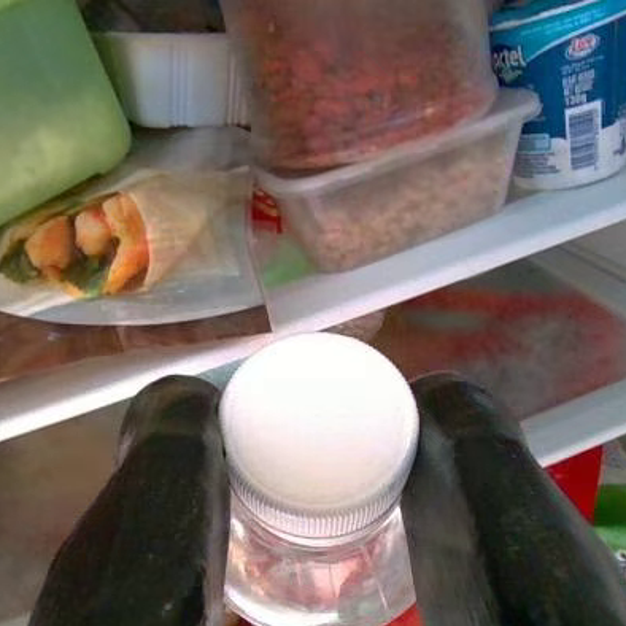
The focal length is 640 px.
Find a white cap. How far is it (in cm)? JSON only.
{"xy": [318, 409], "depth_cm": 9.1}
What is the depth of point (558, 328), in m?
0.479
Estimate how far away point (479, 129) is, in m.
0.256
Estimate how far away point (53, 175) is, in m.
0.260
